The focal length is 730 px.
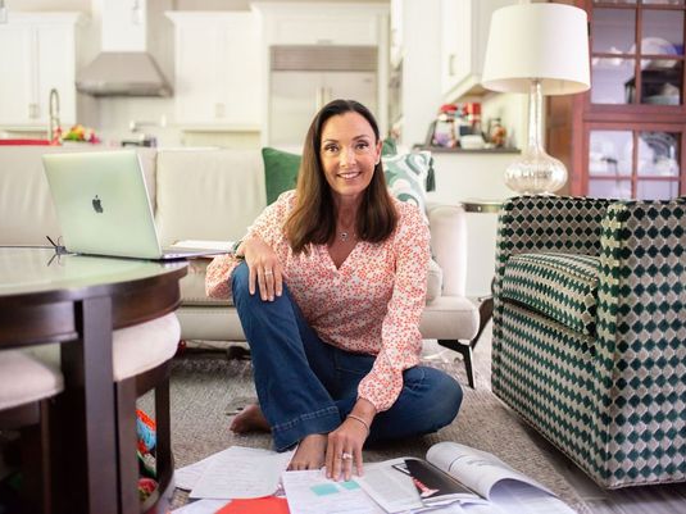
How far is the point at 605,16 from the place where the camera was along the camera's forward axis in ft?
11.6

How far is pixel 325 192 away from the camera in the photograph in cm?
175

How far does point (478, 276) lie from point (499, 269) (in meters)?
2.09

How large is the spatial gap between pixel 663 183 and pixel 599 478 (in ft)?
8.24

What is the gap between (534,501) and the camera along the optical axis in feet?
4.65

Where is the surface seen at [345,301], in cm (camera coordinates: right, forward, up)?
(1, 176, -11)

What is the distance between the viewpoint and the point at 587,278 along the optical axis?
1584 mm

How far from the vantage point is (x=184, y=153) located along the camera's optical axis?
9.51ft

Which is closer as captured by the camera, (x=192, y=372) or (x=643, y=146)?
(x=192, y=372)

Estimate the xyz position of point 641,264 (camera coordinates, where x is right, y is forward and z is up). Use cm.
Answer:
(59, 144, -2)

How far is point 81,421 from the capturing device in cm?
100

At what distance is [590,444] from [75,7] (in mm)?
6963

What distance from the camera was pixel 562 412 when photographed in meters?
1.69

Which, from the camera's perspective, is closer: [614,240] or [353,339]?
[614,240]

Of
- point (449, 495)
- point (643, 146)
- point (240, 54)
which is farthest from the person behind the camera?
point (240, 54)

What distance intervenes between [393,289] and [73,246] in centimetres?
71

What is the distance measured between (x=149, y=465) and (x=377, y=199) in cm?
77

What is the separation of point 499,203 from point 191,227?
47.0 inches

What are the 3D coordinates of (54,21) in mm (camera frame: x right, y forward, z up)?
(-2663, 6768, 2178)

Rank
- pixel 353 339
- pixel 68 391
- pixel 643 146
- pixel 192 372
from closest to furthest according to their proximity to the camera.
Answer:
pixel 68 391 → pixel 353 339 → pixel 192 372 → pixel 643 146

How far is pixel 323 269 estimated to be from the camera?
1728 mm

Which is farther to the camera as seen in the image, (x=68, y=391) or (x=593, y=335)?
(x=593, y=335)

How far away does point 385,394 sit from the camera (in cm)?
158
